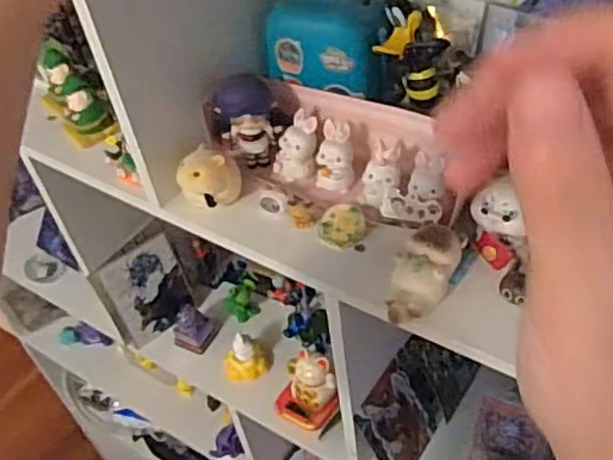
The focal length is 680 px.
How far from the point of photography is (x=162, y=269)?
2.639 ft

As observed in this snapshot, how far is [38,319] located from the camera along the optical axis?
1.18 metres

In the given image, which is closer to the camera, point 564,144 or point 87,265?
point 564,144

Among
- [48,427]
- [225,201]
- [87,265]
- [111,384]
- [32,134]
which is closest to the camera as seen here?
[225,201]

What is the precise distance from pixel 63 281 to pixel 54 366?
13.54 inches

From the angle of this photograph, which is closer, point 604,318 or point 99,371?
point 604,318

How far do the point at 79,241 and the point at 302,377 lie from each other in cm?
27.3

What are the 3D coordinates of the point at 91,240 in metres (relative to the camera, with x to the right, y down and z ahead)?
(-0.226, 0.011, 0.736)

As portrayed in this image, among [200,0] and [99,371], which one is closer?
[200,0]

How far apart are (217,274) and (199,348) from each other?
11.9 cm

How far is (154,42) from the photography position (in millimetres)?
567

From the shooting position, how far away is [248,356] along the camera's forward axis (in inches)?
30.38

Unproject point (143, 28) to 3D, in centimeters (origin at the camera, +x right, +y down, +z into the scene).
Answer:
(-12.9, -16.0, 56.2)

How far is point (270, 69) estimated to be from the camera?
569mm

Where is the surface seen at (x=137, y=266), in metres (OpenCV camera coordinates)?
(-0.190, 0.042, 0.786)

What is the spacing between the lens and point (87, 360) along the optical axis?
1170 mm

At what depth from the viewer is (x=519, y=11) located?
498 mm

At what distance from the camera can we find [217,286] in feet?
2.94

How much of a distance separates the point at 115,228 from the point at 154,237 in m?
0.05

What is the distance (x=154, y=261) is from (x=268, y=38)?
340 millimetres

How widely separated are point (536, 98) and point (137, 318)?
0.73 metres

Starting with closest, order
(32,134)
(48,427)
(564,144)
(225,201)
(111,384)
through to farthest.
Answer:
(564,144)
(225,201)
(32,134)
(111,384)
(48,427)

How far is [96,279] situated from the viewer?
756mm
